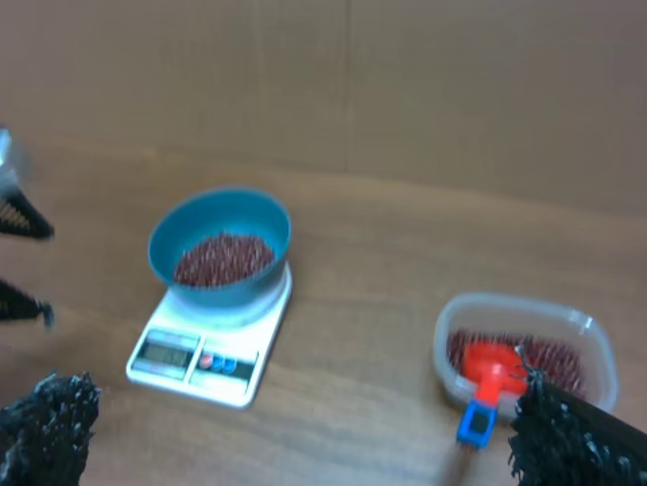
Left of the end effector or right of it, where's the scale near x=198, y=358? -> left
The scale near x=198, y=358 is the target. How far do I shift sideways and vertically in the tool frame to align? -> 12.8 centimetres to the left, 25.3 centimetres down
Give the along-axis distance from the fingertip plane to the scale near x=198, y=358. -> 32.1 centimetres
